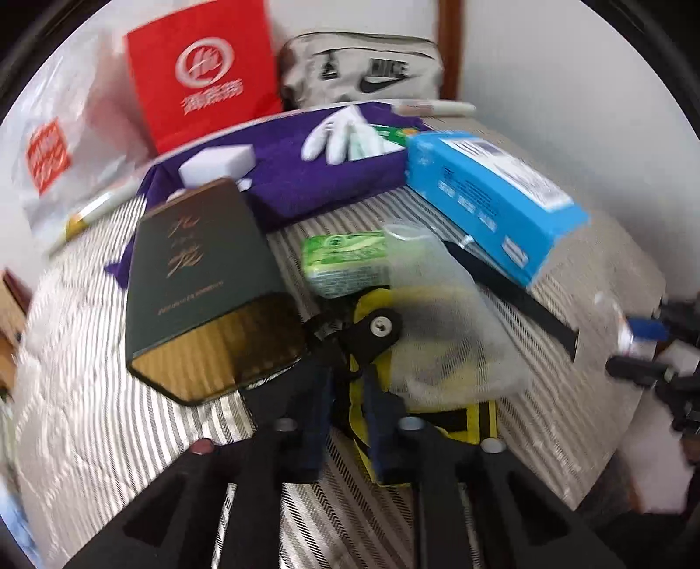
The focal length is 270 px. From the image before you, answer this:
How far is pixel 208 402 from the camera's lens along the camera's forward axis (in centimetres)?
13.2

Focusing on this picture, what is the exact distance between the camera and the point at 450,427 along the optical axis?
0.345 ft

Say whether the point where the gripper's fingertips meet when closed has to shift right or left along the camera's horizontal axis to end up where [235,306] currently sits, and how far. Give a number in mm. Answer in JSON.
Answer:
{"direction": "left", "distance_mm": 40}

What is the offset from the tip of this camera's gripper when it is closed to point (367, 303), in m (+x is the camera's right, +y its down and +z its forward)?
(0.011, -0.035, 0.008)

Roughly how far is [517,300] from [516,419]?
85 millimetres

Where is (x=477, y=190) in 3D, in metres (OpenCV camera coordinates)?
(0.097, -0.083, 0.168)

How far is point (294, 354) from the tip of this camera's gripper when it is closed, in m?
0.03

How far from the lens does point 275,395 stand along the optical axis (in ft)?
0.40

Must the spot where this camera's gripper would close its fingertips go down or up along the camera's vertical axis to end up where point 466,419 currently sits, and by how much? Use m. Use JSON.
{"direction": "down", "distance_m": 0.018}

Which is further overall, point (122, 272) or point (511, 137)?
point (511, 137)

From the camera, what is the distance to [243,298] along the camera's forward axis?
0.10 metres

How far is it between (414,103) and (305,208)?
0.38m

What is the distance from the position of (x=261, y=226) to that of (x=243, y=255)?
0.10 meters

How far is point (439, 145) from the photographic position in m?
0.19

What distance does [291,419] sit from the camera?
0.267 ft

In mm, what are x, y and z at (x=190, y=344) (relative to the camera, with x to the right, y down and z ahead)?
(-61, 16, 93)

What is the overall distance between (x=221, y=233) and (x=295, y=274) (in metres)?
0.07

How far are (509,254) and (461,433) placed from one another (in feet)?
0.43

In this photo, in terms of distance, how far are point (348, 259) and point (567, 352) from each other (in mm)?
168

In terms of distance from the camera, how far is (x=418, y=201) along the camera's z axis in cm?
23.6

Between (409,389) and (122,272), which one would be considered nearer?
(409,389)

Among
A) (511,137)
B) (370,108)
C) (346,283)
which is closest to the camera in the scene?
(346,283)

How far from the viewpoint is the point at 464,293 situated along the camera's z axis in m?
0.14

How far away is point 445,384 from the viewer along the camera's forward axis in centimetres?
11.4

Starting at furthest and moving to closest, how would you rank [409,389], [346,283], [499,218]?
[499,218], [346,283], [409,389]

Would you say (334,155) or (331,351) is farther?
(334,155)

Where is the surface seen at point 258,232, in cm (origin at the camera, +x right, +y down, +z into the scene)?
(-4.2, -3.4, 12.1)
